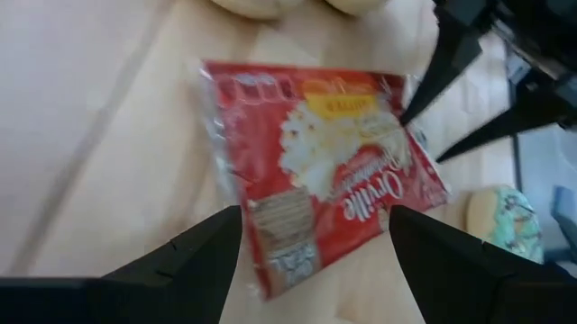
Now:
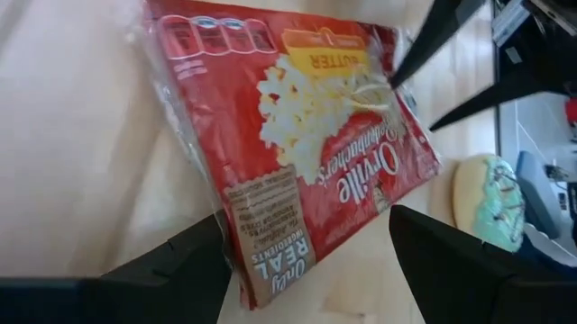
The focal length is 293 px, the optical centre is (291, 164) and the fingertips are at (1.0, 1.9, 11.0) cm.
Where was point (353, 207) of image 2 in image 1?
[357, 224]
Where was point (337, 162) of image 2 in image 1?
[344, 185]
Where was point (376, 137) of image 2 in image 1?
[381, 166]
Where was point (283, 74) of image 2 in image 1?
[302, 116]
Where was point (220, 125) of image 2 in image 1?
[249, 155]
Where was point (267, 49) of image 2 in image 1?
[291, 98]
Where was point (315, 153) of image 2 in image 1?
[327, 177]
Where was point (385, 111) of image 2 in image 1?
[392, 144]
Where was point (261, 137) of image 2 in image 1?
[279, 164]
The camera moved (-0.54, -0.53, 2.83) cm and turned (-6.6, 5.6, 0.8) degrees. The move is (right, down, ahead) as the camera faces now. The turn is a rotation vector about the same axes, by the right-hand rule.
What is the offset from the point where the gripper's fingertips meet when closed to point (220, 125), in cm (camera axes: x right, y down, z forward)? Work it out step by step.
Match in image 1: (249, 155)
Lens distortion: small
Corrected for the turn = (249, 155) rotated by (6.6, -5.6, -0.8) degrees = (218, 121)
Parallax in y = 121 - 125 = -4 px, too small to triangulate
Estimated depth ≈ 9.1 cm
Right of the camera = (x - centre x) · depth / focal length = (220 - 291) · 9.1 / 293 = -2.2 cm
Down from the camera = (y - centre y) · depth / focal length = (125 - 164) · 9.1 / 293 = -1.2 cm
Offset = (right, down, depth) - fingertips = (-2.2, -1.2, 9.1) - (1.0, 1.9, 11.0) = (-3.2, -3.1, -1.9) cm
Would the fingertips close on that exact spot? no
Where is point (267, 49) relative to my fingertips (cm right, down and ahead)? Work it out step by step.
Match in image 1: (291, 98)
Lens distortion: small
Corrected for the turn = (291, 98) rotated by (6.6, -5.6, -0.8) degrees = (261, 61)
Parallax in y = 61 - 49 = 12 px
Pixels from centre = 61 - 164 = -103 px
Depth = (focal length · move down - pixels from centre · move ahead) / parallax = (293 · (-0.53) - (-103) · 2.83) / 12 = (-155.29 - (-291.49)) / 12 = 136.2 / 12 = 11.3 cm
Right of the camera = (x - centre x) · depth / focal length = (267 - 291) · 11.3 / 293 = -0.9 cm
Down from the camera = (y - centre y) · depth / focal length = (49 - 164) · 11.3 / 293 = -4.4 cm
Offset = (right, down, depth) - fingertips = (-0.9, -4.4, 11.3) - (1.0, 1.9, 11.0) = (-1.9, -6.3, 0.3) cm
Would the fingertips close on that exact spot? no
